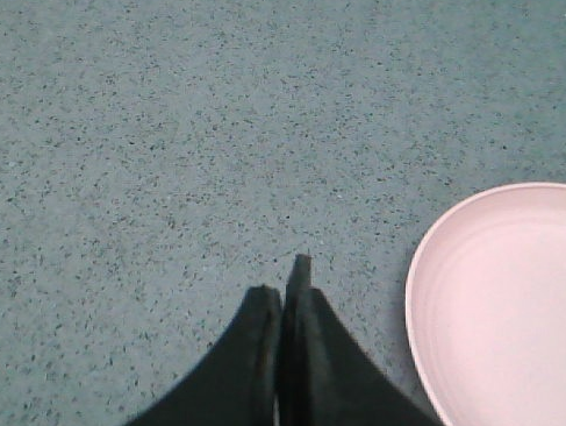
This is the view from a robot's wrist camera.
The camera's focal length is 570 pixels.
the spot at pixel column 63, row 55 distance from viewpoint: 43.0 cm
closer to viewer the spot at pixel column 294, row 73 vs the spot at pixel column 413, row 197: the spot at pixel column 413, row 197
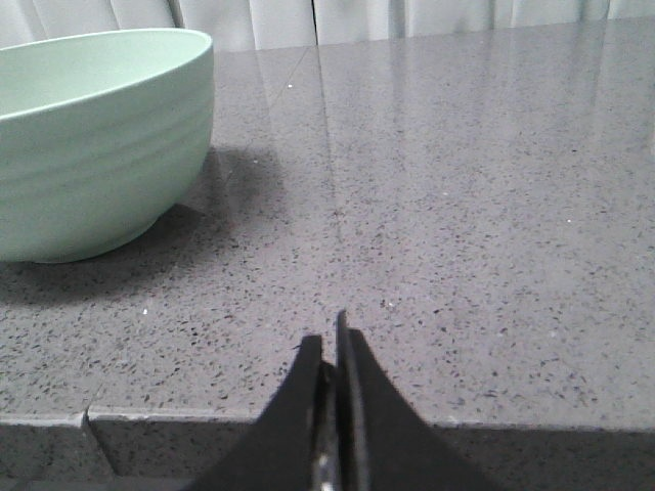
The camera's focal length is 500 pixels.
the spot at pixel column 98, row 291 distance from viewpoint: 25.7 cm
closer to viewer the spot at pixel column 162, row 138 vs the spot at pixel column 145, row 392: the spot at pixel column 145, row 392
